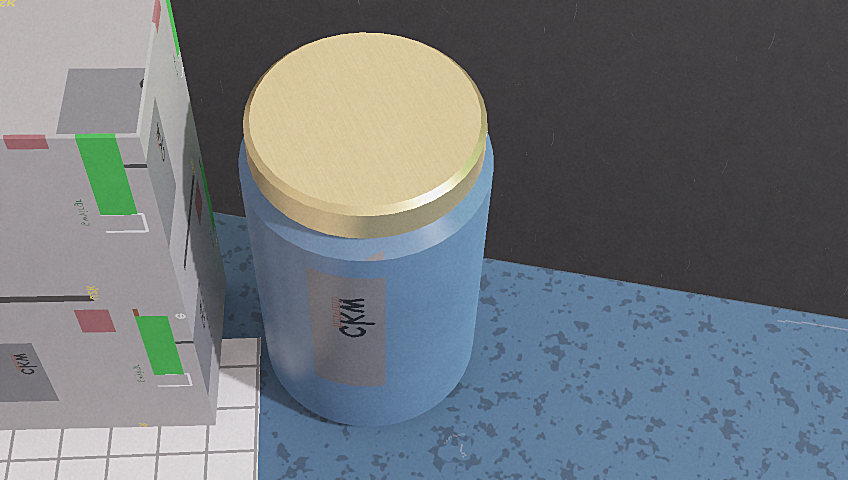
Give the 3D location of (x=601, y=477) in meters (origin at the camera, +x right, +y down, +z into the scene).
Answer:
(0.066, 0.088, 0.428)

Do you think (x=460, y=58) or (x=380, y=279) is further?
(x=460, y=58)

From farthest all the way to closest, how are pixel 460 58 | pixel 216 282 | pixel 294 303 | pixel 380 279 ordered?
pixel 460 58, pixel 216 282, pixel 294 303, pixel 380 279

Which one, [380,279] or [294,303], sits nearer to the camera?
[380,279]

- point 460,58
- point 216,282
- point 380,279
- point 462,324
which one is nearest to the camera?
point 380,279

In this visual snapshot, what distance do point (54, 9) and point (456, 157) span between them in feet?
0.400

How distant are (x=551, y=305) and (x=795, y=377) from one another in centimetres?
10.0

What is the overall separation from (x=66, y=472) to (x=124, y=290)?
10.2 centimetres

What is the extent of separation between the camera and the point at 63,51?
1.036ft

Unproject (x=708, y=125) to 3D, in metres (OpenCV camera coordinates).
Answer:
(0.184, -0.074, 0.743)

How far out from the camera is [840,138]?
731mm

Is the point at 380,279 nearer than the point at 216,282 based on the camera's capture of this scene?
Yes

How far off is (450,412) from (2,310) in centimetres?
16.9

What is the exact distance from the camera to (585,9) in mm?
685

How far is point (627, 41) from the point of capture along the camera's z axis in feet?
2.293

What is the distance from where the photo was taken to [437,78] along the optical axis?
1.181 ft

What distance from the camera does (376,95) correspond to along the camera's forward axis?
0.355 m

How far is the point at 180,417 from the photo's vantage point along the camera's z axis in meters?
0.426

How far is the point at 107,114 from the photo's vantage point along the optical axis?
0.993 feet

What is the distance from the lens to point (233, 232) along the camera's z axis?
0.489 m

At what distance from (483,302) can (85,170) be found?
204 mm

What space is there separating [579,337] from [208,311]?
0.486 ft

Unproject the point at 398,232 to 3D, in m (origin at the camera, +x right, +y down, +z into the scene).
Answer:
(-0.008, -0.002, 0.339)
